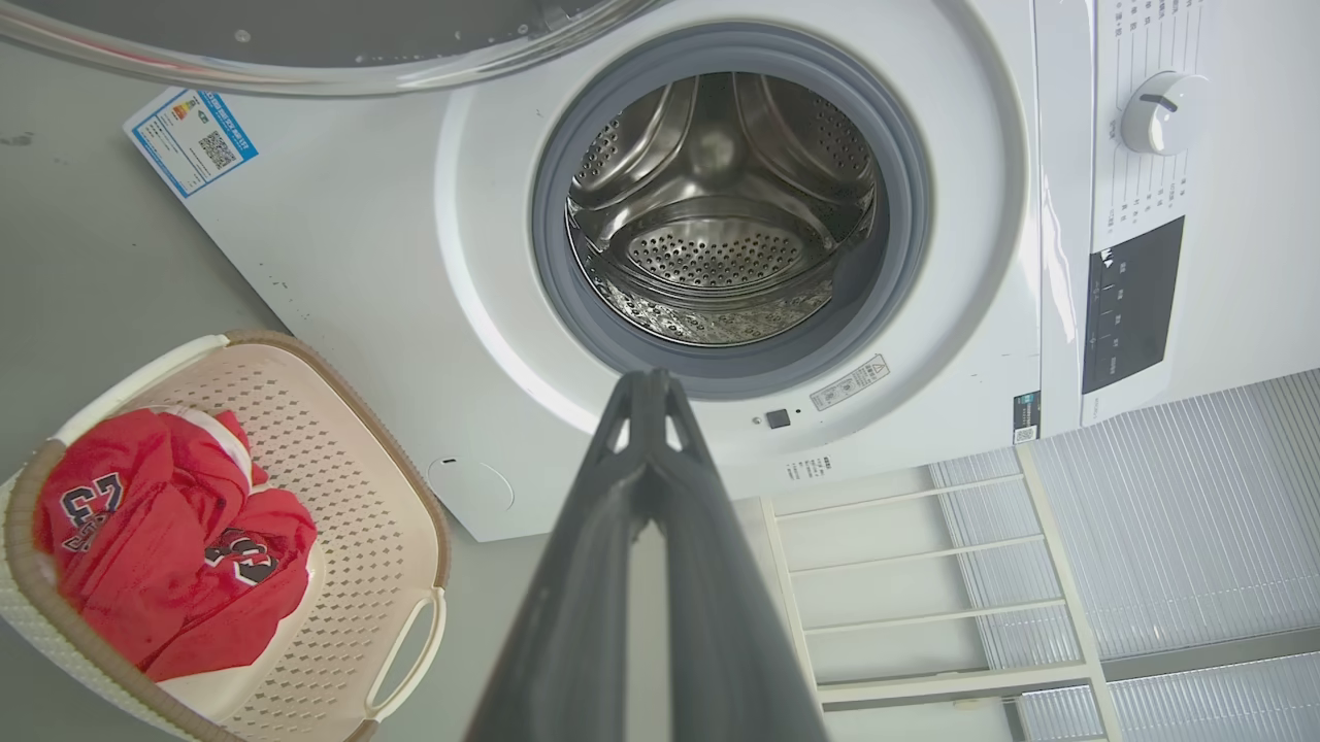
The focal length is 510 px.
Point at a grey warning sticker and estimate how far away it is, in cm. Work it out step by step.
Position in the image: (872, 372)
Opposite edges: (814, 406), (885, 363)
Size in the image = √((885 − 814)² + (406 − 363)²) = 83 px
Actual size ≈ 8.3 cm
Depth = focal length × actual size ÷ size in the image = 510 × 8.3 ÷ 83 = 51.0 cm
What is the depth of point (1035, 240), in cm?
40.5
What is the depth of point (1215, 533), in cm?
168.0
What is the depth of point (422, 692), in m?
0.60
